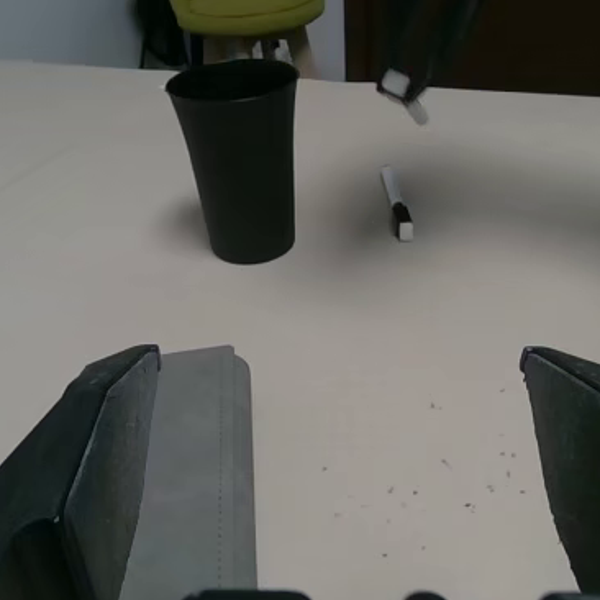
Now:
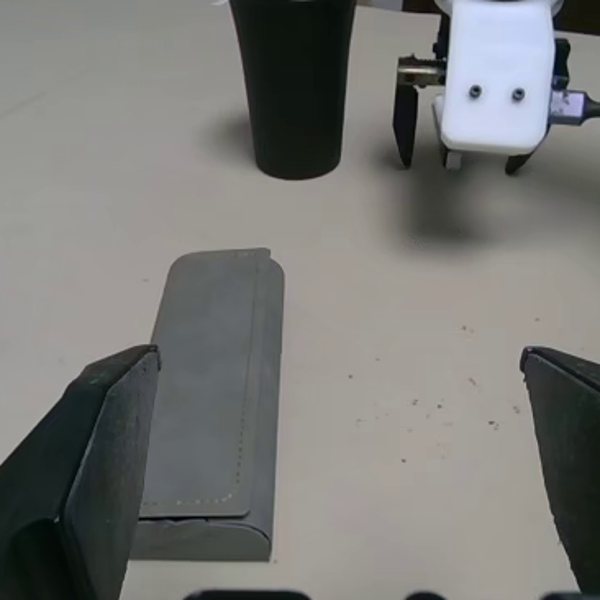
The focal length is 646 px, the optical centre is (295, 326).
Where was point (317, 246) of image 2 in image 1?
[280, 332]
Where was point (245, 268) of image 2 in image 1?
[209, 367]
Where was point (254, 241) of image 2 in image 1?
[218, 339]
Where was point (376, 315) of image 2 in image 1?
[344, 400]
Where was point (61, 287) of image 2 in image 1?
[26, 399]
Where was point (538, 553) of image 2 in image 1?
out of view
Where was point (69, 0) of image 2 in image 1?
[18, 95]
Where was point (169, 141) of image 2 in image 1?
[126, 234]
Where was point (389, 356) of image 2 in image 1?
[360, 443]
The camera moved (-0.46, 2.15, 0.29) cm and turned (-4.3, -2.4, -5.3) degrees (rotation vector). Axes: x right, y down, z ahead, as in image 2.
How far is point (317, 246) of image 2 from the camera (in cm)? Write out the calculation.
Same point in image 1: (280, 332)
Lens distortion: small
Without the rotation = (280, 332) rotated by (4.3, 2.4, 5.3) degrees = (309, 283)
Parallax in y = 283 − 246 = 37 px
Pixels from centre = 283 − 326 = -43 px
Depth = (focal length × move down − pixels from centre × move ahead) ÷ parallax = (646 × 2.15 − (-43) × 0.29) ÷ 37 = (1388.9 − (-12.47)) ÷ 37 = 1401.37 ÷ 37 = 37.9 cm
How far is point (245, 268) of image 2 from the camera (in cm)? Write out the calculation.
Same point in image 1: (209, 367)
Lens distortion: small
Without the rotation = (209, 367) rotated by (4.3, 2.4, 5.3) degrees = (235, 312)
Parallax in y = 312 − 268 = 44 px
Pixels from centre = 312 − 326 = -14 px
Depth = (focal length × move down − pixels from centre × move ahead) ÷ parallax = (646 × 2.15 − (-14) × 0.29) ÷ 44 = (1388.9 − (-4.06)) ÷ 44 = 1392.96 ÷ 44 = 31.7 cm
